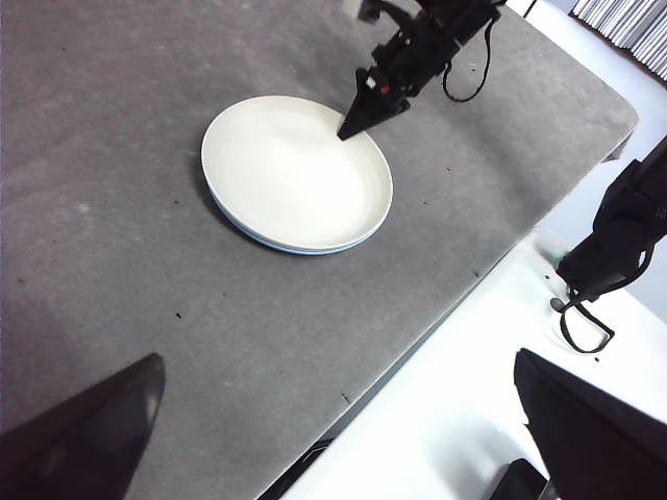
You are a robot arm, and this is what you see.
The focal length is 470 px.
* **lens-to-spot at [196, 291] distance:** 42 centimetres
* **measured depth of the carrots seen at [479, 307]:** carrots not found
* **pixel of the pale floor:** [469, 407]
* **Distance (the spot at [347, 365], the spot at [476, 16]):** 36 centimetres
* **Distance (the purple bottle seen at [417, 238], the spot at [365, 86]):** no purple bottle visible
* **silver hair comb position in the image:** no silver hair comb in view
